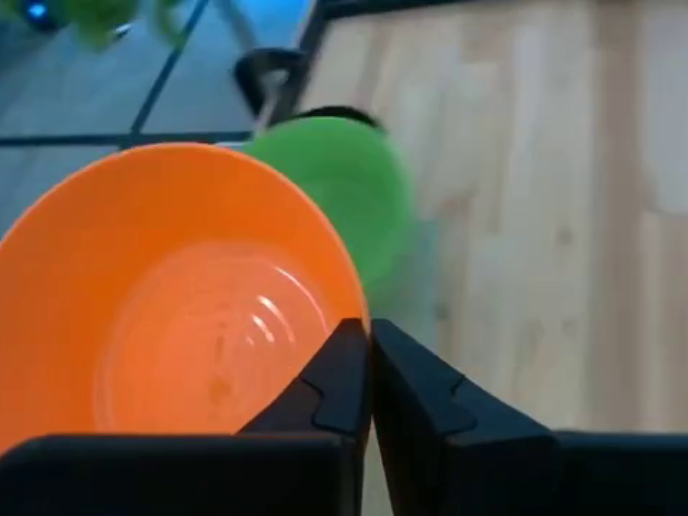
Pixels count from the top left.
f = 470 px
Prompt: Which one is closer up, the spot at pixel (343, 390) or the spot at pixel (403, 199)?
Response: the spot at pixel (343, 390)

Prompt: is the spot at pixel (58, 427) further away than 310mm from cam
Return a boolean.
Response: false

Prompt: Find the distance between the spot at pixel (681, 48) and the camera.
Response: approx. 448mm

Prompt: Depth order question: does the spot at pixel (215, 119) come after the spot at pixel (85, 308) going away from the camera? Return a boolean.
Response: true

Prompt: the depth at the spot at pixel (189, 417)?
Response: approx. 137mm

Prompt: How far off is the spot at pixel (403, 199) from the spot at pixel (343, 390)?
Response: approx. 161mm

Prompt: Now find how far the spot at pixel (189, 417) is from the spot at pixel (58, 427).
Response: approx. 37mm

